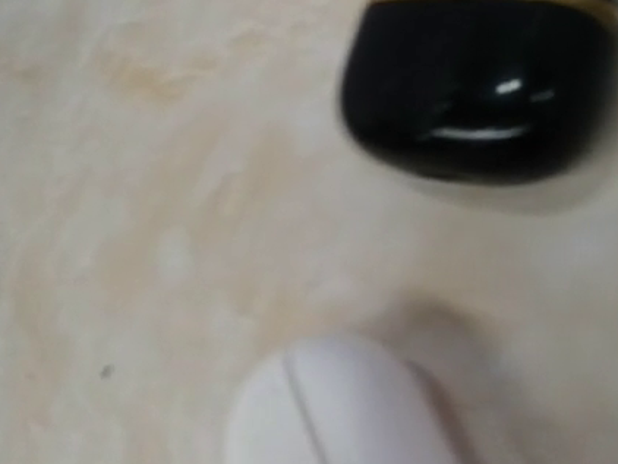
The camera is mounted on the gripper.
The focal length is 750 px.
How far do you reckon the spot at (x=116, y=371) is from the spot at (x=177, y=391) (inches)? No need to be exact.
~1 in
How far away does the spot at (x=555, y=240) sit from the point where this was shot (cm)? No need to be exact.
~12 cm
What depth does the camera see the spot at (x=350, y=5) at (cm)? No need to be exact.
~18 cm
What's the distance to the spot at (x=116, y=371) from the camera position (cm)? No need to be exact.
~20 cm
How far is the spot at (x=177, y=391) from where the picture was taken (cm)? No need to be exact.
~18 cm
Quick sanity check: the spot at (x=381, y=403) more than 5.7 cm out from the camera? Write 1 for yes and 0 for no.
1
